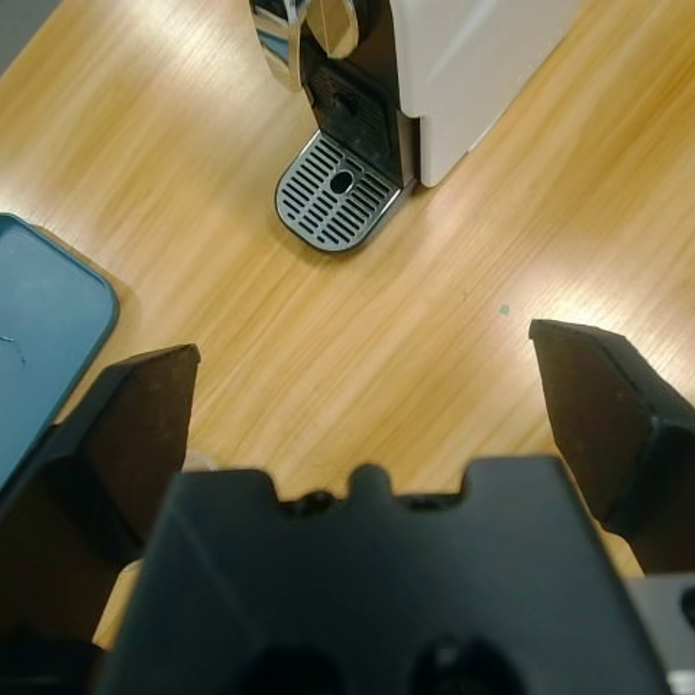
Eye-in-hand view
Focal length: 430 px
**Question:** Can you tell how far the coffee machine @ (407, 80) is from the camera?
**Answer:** Approximately 210 millimetres.

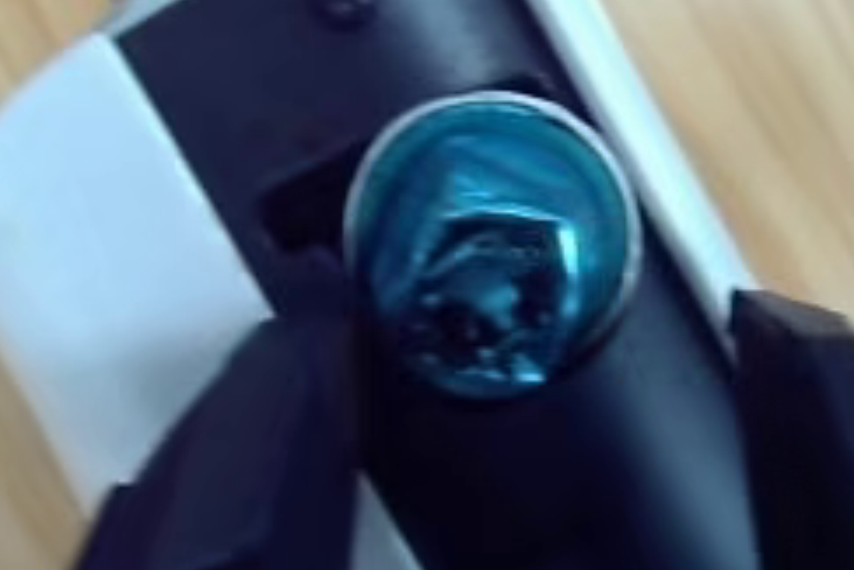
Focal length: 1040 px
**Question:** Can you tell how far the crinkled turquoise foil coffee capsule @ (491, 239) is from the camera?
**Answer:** Approximately 120 millimetres.

